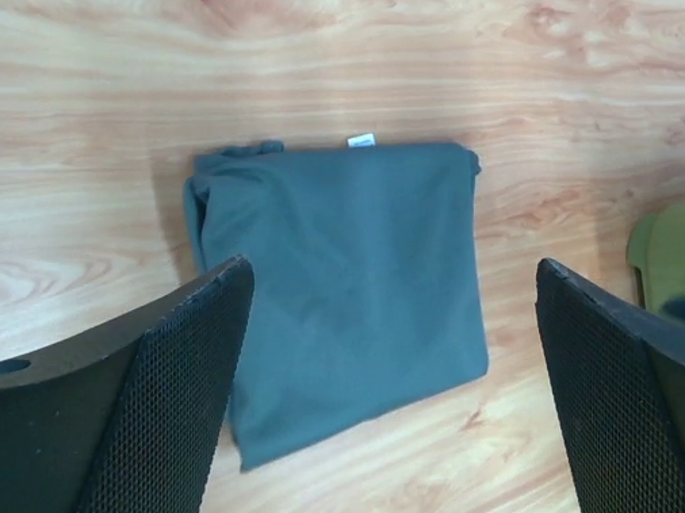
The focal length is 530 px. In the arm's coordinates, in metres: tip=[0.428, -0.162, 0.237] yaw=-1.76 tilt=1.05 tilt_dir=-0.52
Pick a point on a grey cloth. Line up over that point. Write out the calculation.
Grey cloth: at (355, 237)
Spot straight below the gripper: (220, 260)
Error right in the picture ≈ 0.083 m
Error up in the picture ≈ 0.016 m
Picture right, in the arm's axes = (cos(yaw), sin(yaw)) = (cos(-1.76), sin(-1.76)) = (-0.188, -0.982)
Picture up, in the arm's axes = (-sin(yaw), cos(yaw)) = (0.982, -0.188)
Move = error right × picture right + error up × picture up = 0.083 × (-0.188, -0.982) + 0.016 × (0.982, -0.188) = (0.000, -0.085) m
Target = tip + move = (0.428, -0.162) + (0.000, -0.085) = (0.428, -0.247) m
Distance to move = √(0.000² + (-0.085)²) = 0.085 m
Lined up before moving (within 0.02 m)? 0.085 ≥ 0.02, so no
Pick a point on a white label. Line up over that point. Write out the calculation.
White label: at (364, 140)
Spot straight below the gripper: (220, 260)
Error right in the picture ≈ 0.103 m
Error up in the picture ≈ 0.091 m
Picture right, in the arm's axes = (cos(yaw), sin(yaw)) = (cos(-1.76), sin(-1.76)) = (-0.188, -0.982)
Picture up, in the arm's axes = (-sin(yaw), cos(yaw)) = (0.982, -0.188)
Move = error right × picture right + error up × picture up = 0.103 × (-0.188, -0.982) + 0.091 × (0.982, -0.188) = (0.070, -0.118) m
Target = tip + move = (0.428, -0.162) + (0.070, -0.118) = (0.498, -0.280) m
Distance to move = √(0.070² + (-0.118)²) = 0.137 m
Lined up before moving (within 0.02 m)? 0.137 ≥ 0.02, so no
